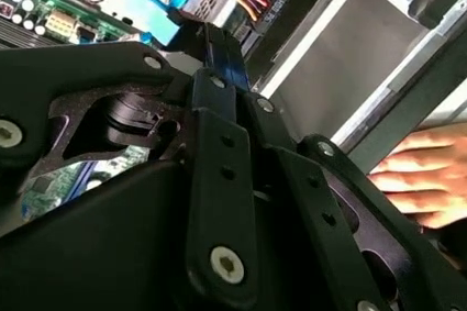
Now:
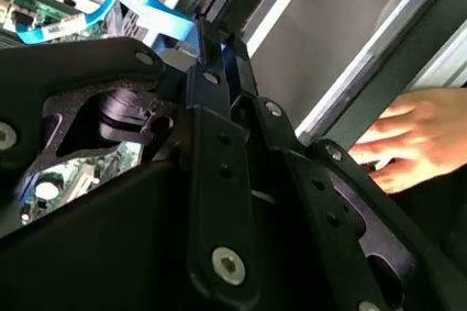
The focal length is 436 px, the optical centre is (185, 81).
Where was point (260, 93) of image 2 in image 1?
[295, 115]
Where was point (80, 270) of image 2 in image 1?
on the gripper
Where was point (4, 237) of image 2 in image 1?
on the gripper
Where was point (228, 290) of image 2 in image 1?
on the gripper
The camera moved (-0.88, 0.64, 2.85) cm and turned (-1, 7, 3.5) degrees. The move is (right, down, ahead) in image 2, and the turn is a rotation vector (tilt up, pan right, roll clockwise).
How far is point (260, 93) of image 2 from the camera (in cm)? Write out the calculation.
Same point in image 1: (295, 115)
Lens distortion: small
Without the rotation = (295, 115) rotated by (1, -7, -3.5) degrees = (241, 102)
Shift in x = 241 - 260 = -19 px
Pixels from centre = 241 - 185 = 56 px
Depth = (focal length * move right - pixels from centre * move ahead) / shift = (436 * (-0.88) - 56 * 2.85) / (-19) = (-383.68 - 159.6) / (-19) = -543.28 / (-19) = 28.6 cm
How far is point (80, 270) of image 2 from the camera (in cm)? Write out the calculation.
Same point in image 1: it moves with the camera, so can't triangulate
Depth ~ 6.2 cm
